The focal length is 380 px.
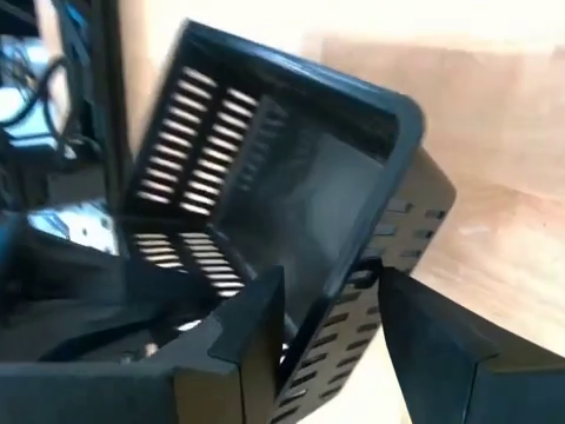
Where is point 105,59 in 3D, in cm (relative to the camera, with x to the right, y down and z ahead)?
(-13.8, -11.9, 30.4)

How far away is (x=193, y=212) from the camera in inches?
7.59

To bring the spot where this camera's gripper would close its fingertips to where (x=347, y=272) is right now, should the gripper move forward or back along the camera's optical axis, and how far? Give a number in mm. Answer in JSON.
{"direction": "back", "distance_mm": 20}

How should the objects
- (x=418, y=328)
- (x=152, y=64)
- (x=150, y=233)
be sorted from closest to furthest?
(x=418, y=328), (x=150, y=233), (x=152, y=64)

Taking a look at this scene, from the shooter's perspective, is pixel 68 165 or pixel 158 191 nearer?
pixel 158 191

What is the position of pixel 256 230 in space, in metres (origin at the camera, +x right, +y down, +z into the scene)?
(-0.012, 0.009, 0.180)

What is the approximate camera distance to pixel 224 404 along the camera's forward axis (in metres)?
0.05

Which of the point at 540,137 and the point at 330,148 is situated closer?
the point at 540,137

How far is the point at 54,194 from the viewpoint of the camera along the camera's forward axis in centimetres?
33.3

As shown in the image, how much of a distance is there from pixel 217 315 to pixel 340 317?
0.124 ft

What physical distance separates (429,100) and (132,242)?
13.7cm

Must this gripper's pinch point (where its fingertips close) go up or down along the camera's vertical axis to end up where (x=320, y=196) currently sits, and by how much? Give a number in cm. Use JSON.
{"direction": "up", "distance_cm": 2.7}

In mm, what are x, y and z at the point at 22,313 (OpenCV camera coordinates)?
(-86, 34, 129)

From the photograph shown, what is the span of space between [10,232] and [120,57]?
21.9 cm

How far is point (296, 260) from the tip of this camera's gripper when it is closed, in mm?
56

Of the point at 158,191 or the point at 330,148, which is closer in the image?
the point at 330,148

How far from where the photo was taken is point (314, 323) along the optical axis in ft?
0.31

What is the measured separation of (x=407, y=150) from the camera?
0.08 meters

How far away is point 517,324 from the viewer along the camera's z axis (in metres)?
0.14

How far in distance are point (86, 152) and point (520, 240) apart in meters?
0.34

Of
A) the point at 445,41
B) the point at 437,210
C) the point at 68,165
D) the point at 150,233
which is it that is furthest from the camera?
the point at 68,165

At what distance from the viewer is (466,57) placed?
0.14 m

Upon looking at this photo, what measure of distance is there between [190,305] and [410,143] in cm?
10.9

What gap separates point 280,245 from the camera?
170 mm

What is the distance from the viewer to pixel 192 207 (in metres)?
0.19

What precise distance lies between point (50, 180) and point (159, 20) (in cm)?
16.4

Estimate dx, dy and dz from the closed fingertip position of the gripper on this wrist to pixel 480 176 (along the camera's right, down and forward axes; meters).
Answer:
(0.060, -0.034, 0.034)
